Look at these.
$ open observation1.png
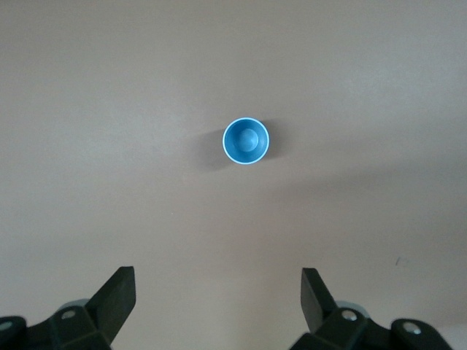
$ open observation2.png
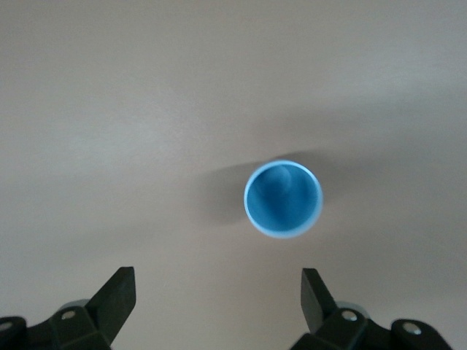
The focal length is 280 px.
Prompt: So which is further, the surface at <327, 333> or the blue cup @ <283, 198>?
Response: The blue cup @ <283, 198>.

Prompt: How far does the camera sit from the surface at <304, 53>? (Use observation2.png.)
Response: 0.359m.

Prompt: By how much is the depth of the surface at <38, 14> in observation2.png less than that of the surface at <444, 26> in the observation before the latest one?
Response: 0.185m.

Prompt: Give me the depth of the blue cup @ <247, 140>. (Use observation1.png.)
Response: 0.557m.

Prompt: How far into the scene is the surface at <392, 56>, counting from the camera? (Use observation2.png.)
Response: 0.358m.

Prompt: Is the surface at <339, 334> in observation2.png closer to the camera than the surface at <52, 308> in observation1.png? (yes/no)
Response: Yes.

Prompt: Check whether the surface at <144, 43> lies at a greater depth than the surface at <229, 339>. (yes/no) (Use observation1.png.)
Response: No.

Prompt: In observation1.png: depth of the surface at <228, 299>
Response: 0.631m.

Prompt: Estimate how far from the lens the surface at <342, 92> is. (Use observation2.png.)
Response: 0.367m.

